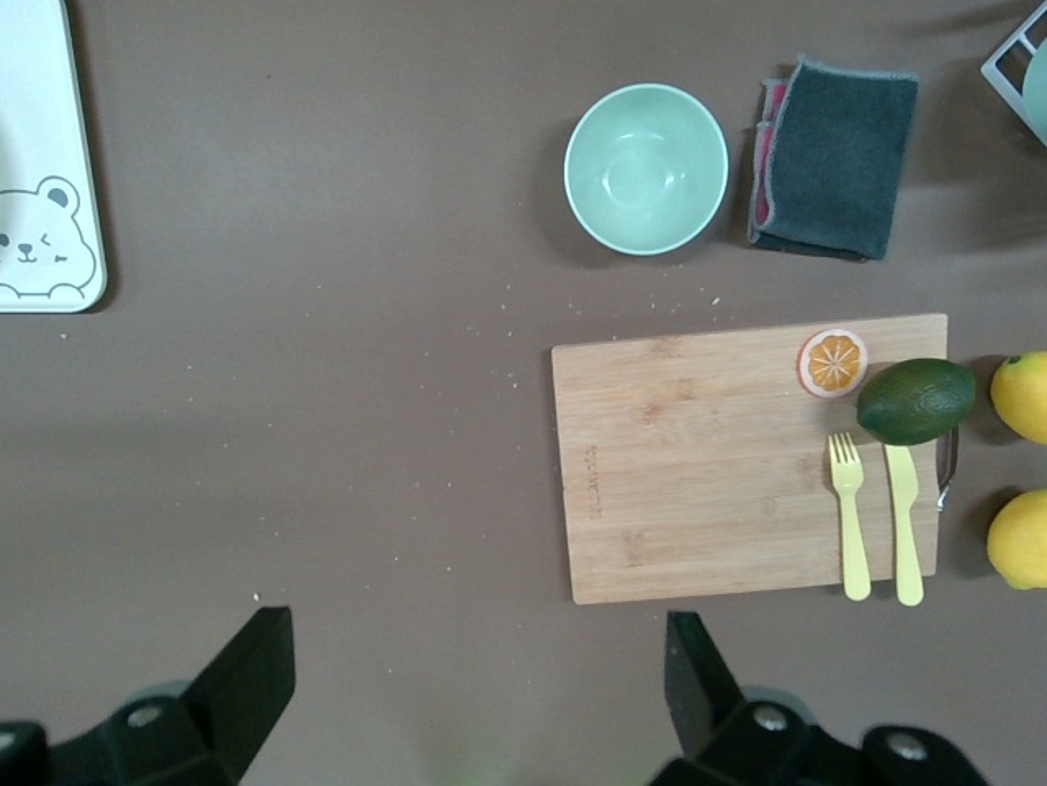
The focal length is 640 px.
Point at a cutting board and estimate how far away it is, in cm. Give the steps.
Pixel: (746, 457)
Edge pixels: (748, 330), (769, 590)
Size in the image = √((769 - 748)² + (590 - 330)²) = 261 px
Real size ≈ 23.7 cm
Distance from the camera = focal length × real size / size in the image = 640 × 23.7 / 261 = 58.1 cm
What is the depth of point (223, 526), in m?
0.586
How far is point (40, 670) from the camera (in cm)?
62.0
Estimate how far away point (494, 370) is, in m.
0.549
